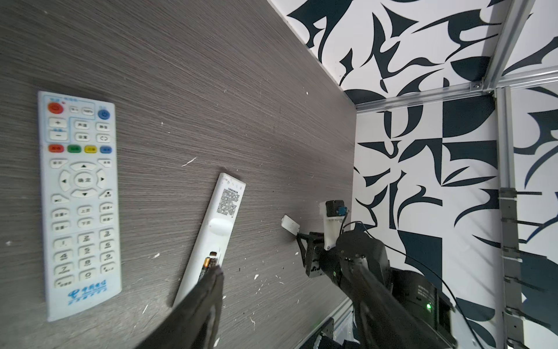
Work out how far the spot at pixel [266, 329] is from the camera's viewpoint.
40.1 cm

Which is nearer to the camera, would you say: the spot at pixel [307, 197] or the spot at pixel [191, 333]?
the spot at pixel [191, 333]

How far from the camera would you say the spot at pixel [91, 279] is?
18.3 cm

